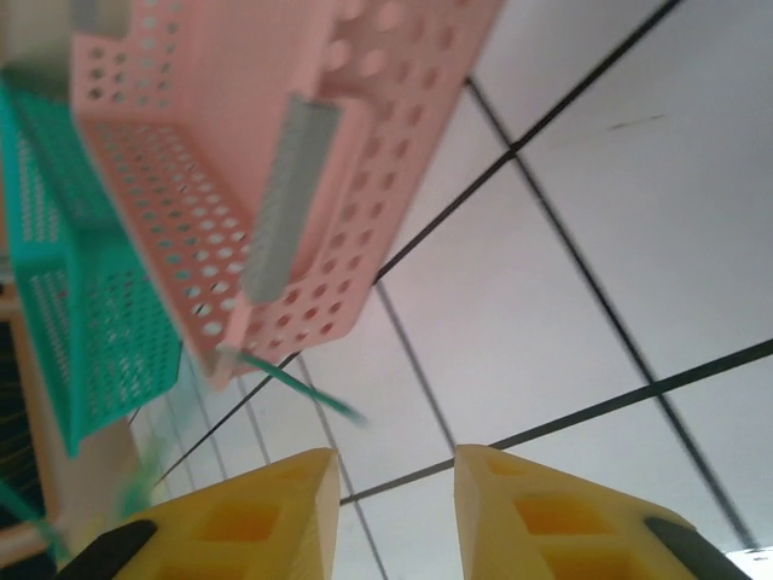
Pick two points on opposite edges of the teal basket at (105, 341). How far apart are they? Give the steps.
True size ≈ 34.1 cm
Edges: (27, 92), (128, 412)
Apparent size = √((128 - 27)² + (412 - 92)²) = 336 px
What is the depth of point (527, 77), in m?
0.178
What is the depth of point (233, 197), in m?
0.350
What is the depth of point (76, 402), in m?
0.402
